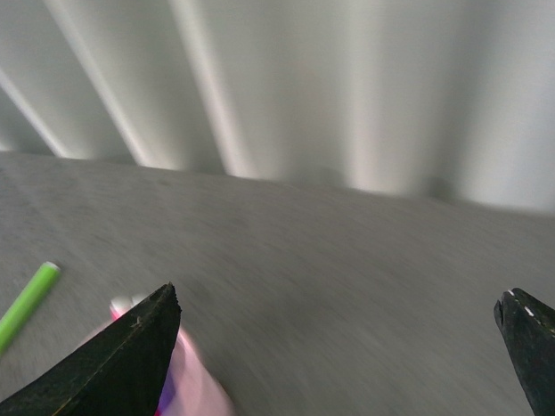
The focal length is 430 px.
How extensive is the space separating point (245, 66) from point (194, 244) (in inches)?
7.96

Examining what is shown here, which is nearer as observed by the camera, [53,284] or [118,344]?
[118,344]

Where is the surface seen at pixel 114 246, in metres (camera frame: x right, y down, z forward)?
(-0.192, 0.045, 0.510)

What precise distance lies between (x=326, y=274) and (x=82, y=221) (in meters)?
0.331

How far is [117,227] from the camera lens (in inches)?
21.01

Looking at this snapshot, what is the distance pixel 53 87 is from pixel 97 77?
9.0 centimetres

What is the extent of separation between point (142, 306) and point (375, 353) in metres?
0.300

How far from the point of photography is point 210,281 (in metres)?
0.444

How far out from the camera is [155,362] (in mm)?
89

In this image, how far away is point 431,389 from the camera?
12.62 inches

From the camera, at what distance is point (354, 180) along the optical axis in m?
0.518

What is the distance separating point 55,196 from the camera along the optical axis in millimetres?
605

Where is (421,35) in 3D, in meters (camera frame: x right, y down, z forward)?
(0.128, -0.153, 0.369)

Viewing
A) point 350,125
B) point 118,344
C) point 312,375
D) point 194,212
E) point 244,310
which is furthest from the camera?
point 194,212

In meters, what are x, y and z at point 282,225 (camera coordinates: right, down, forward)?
(0.006, 0.020, 0.478)

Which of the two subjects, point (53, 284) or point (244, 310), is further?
point (53, 284)

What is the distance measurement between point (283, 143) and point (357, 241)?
15.6 centimetres

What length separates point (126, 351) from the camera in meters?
0.077

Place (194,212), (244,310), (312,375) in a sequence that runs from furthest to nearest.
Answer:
1. (194,212)
2. (244,310)
3. (312,375)

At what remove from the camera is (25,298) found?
18.36 inches

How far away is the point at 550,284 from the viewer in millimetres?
361

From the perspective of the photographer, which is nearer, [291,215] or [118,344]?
[118,344]

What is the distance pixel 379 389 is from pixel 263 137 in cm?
31.4
